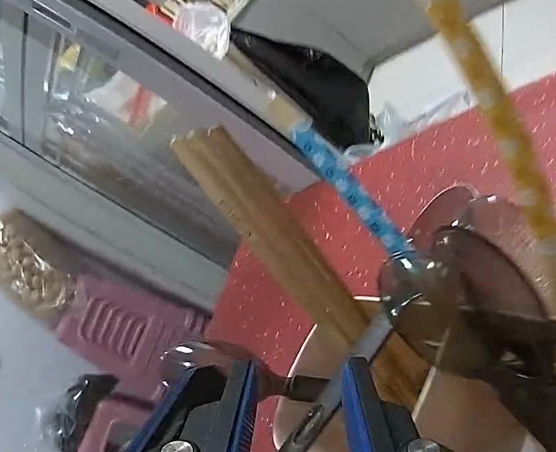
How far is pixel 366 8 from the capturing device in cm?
177.5

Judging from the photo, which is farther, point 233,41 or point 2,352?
point 2,352

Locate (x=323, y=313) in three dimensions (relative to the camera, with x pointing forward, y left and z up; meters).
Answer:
(0.169, -0.019, -0.036)

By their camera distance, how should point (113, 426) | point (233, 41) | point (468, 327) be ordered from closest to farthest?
point (468, 327)
point (233, 41)
point (113, 426)

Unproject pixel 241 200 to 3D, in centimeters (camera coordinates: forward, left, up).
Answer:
(17.4, 1.5, 1.1)

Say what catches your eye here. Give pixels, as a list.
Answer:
- metal spoon (399, 279)

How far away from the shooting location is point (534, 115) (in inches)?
11.57

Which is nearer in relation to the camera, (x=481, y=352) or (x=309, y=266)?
(x=481, y=352)

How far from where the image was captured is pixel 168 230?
1111 millimetres

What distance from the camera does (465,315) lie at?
0.119 metres

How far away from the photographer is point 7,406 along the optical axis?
1.320 metres

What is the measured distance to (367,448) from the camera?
78 mm

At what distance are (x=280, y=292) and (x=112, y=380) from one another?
1.227 metres

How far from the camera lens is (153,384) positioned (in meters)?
1.447

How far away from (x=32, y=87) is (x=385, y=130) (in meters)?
0.711

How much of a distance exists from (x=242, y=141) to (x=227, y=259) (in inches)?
25.57

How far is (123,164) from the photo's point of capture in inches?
33.28

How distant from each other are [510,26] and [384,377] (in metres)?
1.656
